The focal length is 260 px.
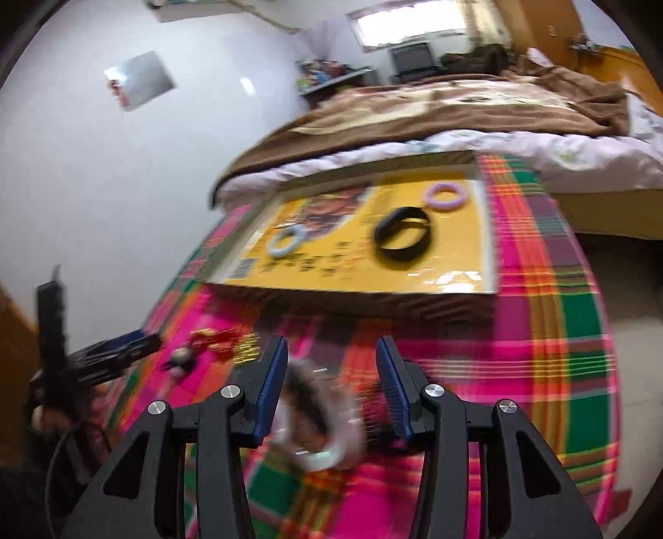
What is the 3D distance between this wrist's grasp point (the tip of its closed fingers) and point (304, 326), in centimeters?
9.2

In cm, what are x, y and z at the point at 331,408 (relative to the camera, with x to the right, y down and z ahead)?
(0.1, 6.8, 12.1)

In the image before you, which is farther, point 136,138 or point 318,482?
point 136,138

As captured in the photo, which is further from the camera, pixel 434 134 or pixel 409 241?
pixel 434 134

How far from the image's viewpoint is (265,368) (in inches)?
3.49

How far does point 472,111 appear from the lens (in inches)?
23.67

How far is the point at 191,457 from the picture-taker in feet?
0.52

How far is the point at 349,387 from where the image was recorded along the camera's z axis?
16.3cm

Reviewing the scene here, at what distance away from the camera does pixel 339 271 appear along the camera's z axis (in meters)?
0.24

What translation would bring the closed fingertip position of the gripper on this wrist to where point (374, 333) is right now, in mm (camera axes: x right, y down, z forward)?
(32, 5, 57)

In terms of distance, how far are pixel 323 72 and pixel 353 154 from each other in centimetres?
230.7

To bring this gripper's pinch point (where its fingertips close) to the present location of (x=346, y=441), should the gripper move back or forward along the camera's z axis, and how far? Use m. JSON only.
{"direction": "back", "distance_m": 0.020}

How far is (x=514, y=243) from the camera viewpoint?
18.1 cm

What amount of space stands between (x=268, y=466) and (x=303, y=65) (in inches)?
124.00

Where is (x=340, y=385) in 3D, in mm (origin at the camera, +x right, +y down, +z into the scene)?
(8, 75, 167)

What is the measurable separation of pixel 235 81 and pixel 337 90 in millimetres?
1107

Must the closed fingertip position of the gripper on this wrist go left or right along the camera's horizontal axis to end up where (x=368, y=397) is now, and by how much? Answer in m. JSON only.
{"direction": "right", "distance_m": 0.024}

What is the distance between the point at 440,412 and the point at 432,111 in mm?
917

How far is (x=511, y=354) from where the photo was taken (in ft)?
0.42

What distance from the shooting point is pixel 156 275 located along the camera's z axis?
1210 millimetres

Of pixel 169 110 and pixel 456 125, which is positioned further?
pixel 169 110

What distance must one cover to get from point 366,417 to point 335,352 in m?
0.06

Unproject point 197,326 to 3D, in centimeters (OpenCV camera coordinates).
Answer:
(-16.7, 6.0, 28.6)

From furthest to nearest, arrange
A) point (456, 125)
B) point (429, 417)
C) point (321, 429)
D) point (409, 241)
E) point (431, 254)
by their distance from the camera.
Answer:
point (456, 125) > point (409, 241) > point (431, 254) > point (321, 429) > point (429, 417)

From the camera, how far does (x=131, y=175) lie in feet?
3.31

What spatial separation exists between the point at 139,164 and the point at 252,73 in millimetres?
1322

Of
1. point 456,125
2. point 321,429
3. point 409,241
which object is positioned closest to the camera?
point 321,429
